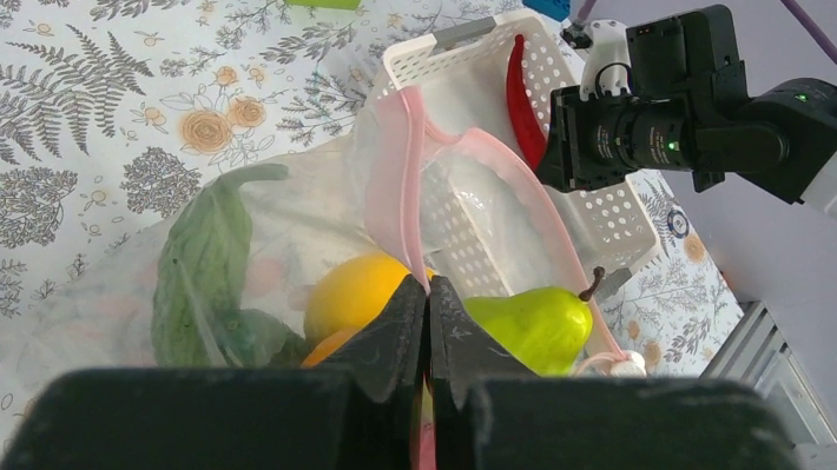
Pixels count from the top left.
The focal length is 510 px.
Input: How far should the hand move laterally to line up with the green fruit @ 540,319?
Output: About 4.9 cm right.
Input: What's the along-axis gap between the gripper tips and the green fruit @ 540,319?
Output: Around 2.8 cm to go.
